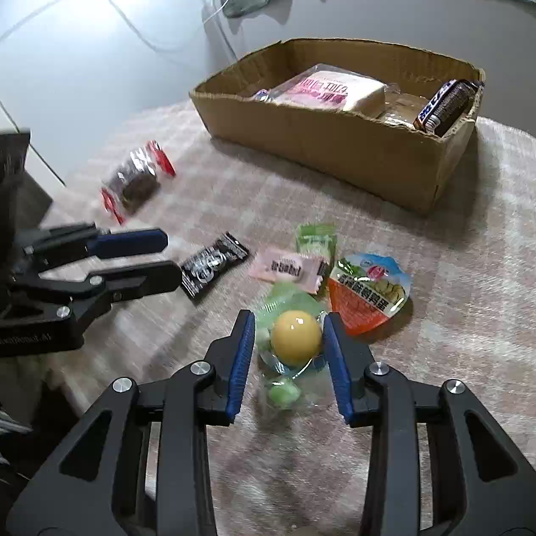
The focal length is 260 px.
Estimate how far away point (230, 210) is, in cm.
20.2
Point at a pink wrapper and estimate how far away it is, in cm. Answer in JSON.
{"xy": [289, 269], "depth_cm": 15.7}
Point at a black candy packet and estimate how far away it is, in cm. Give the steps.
Position in the image: (213, 264)
Endpoints: (181, 287), (239, 241)
Size in the image = sqrt((239 - 181)^2 + (287 - 241)^2) = 74 px
True size ≈ 5.1 cm
Distance = focal length * true size / size in the image = 260 * 5.1 / 74 = 17.9 cm
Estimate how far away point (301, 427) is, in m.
0.108
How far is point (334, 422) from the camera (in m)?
0.106
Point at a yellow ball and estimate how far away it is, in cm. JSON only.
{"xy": [296, 339], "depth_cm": 11.1}
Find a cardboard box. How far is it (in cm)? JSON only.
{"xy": [328, 141], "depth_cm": 15.8}
